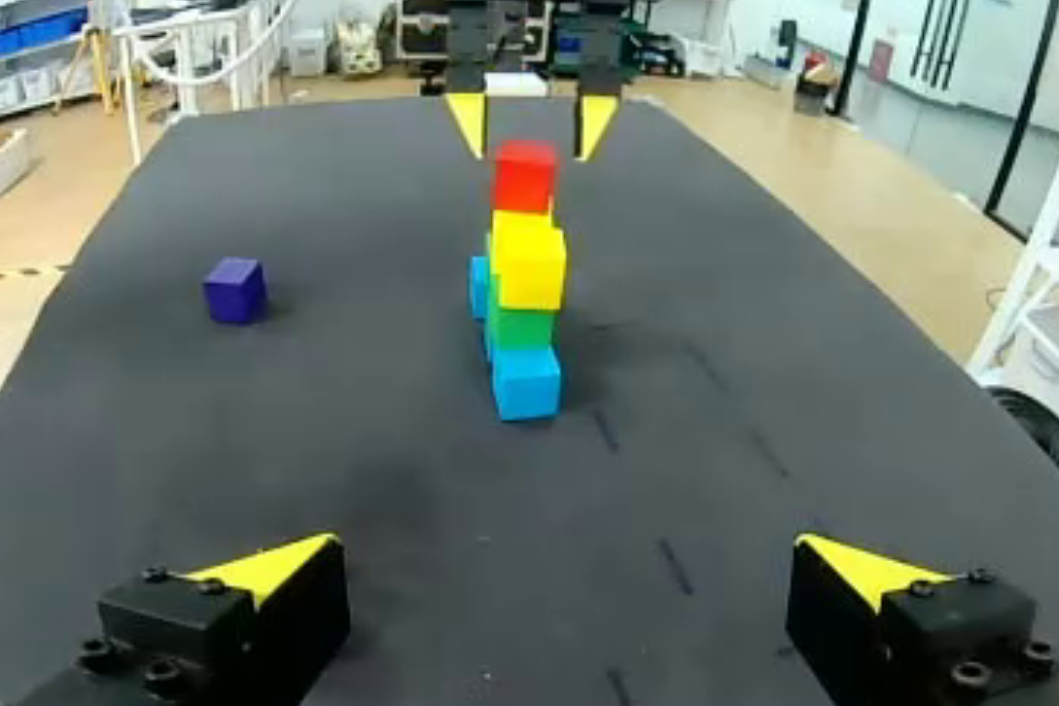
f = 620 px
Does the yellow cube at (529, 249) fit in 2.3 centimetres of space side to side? No.
